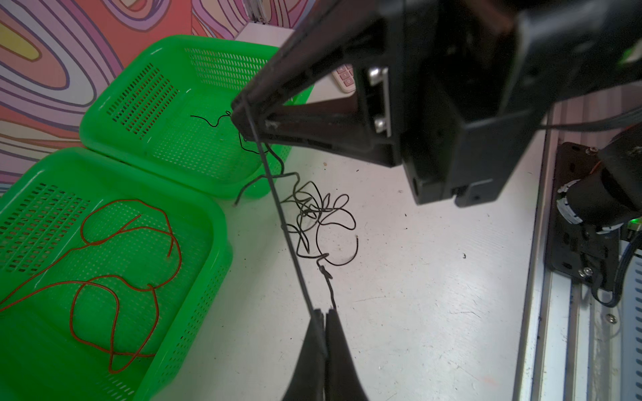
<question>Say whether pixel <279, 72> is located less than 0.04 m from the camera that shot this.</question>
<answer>No</answer>
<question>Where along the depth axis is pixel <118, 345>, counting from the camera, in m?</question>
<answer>0.321 m</answer>
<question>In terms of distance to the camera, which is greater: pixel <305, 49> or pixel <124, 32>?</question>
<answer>Pixel <124, 32></answer>
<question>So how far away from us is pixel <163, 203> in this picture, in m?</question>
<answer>0.357 m</answer>
